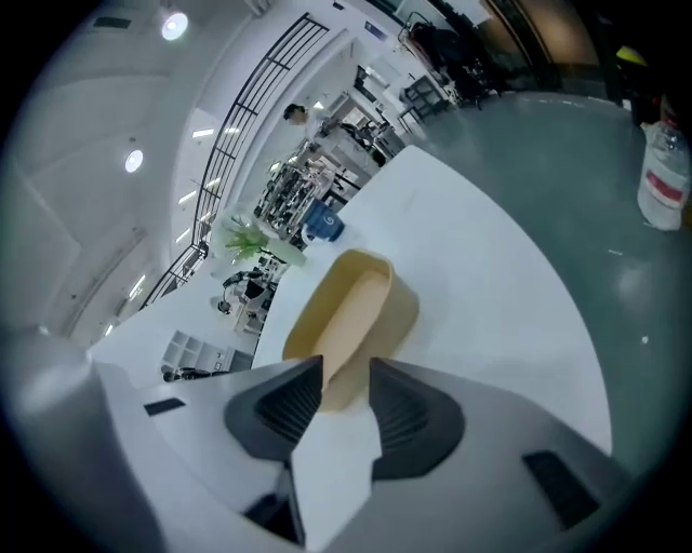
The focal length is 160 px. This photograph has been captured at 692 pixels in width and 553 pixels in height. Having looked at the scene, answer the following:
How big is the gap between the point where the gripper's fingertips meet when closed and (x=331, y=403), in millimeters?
64

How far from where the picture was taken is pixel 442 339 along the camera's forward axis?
10.0 cm

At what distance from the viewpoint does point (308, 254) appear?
49.8 cm

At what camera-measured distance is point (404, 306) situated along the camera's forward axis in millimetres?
114

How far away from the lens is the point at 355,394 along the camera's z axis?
126mm

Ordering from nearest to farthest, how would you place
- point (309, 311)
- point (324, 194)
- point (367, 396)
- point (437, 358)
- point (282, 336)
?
point (437, 358), point (367, 396), point (309, 311), point (282, 336), point (324, 194)

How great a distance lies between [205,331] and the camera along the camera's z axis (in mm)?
2683

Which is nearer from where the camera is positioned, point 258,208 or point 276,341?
point 276,341

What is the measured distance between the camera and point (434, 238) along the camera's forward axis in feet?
0.478

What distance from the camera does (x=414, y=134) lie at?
2.212 metres

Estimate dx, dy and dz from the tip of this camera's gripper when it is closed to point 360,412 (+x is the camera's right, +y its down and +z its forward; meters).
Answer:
(0.017, 0.066, 0.011)

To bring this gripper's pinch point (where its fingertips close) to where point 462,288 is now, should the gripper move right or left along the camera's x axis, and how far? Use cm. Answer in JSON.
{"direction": "right", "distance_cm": 9.0}

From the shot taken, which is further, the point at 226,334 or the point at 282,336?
the point at 226,334

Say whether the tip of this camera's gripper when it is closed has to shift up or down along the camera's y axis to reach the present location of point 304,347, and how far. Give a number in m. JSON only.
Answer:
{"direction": "down", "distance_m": 0.040}

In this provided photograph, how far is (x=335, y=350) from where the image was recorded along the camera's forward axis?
0.173m

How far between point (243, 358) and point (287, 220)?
372.4cm

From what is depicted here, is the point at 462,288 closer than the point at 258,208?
Yes

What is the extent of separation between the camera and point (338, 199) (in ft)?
4.252

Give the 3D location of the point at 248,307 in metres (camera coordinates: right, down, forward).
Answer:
(-1.265, 0.386, 1.827)

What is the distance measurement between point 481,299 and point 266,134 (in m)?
4.566

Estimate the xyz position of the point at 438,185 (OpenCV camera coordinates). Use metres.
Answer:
(0.111, -0.114, 0.171)

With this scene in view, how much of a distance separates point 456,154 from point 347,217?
5.729 ft

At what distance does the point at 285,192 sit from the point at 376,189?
445.0 centimetres

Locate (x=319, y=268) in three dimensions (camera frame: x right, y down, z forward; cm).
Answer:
(-6.6, -1.9, 36.1)

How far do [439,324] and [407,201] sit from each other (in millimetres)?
175

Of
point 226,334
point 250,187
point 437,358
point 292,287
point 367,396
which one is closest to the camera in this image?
point 437,358

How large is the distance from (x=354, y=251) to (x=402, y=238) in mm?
64
